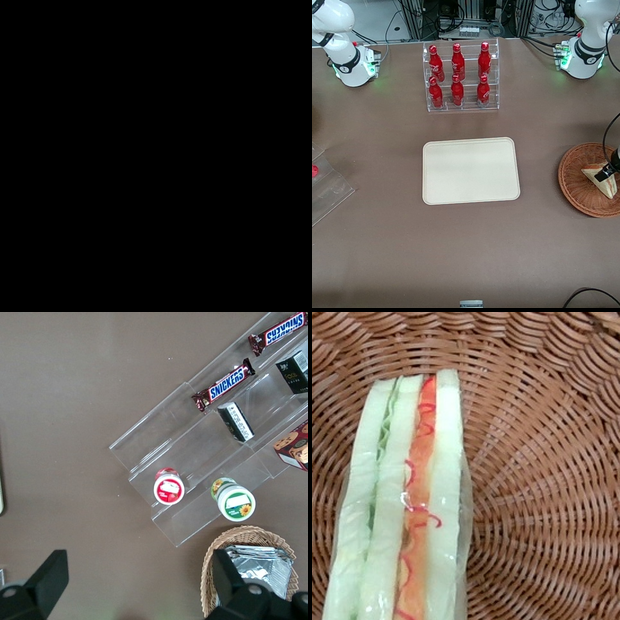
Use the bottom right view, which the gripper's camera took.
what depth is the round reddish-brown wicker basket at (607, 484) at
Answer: It's about 25.4cm away.
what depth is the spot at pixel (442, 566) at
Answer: It's about 16.4cm away.
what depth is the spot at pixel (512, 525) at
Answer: It's about 25.6cm away.
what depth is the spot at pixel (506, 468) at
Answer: It's about 25.0cm away.
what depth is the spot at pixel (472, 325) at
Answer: It's about 23.8cm away.
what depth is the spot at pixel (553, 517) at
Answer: It's about 25.3cm away.
